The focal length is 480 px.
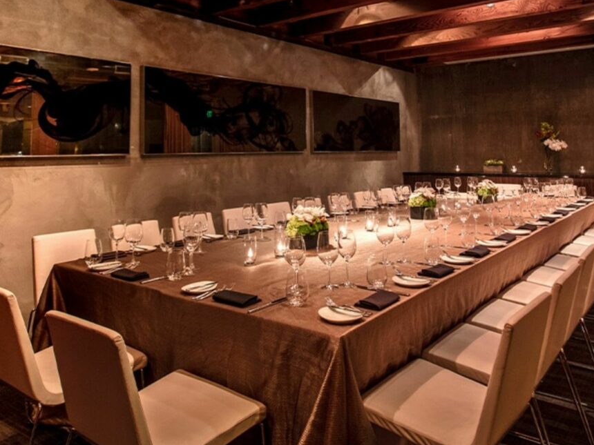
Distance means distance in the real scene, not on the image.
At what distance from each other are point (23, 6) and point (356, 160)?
16.1 feet

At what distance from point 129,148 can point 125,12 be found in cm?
125

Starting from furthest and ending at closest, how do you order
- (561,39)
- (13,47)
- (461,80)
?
(461,80) → (561,39) → (13,47)

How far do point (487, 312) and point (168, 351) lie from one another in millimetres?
1683

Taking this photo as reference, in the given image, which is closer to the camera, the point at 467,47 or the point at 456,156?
the point at 467,47

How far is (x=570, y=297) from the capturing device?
6.80 feet

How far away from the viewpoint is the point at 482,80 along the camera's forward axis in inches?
345

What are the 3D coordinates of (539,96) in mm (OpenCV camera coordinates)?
(4083, -2121, 8251)

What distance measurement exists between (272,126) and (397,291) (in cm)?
427

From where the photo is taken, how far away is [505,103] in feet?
28.1

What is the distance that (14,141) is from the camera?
3671 mm

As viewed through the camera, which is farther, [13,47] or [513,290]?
[13,47]

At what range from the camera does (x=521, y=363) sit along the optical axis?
1.57 m

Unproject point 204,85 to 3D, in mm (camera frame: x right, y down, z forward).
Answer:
(-973, -1448, 5081)

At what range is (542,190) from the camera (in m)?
6.10

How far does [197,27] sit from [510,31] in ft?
13.3

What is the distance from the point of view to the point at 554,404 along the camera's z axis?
8.99ft

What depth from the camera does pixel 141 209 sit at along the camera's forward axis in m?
4.63

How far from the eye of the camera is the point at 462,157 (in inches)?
357

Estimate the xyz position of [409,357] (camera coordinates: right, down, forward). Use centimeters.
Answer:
(47, 57, 203)

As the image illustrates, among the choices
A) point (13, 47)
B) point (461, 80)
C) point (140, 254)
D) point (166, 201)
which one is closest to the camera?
point (140, 254)

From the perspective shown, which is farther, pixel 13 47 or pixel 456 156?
pixel 456 156

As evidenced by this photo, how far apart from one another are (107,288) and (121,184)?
2.30m
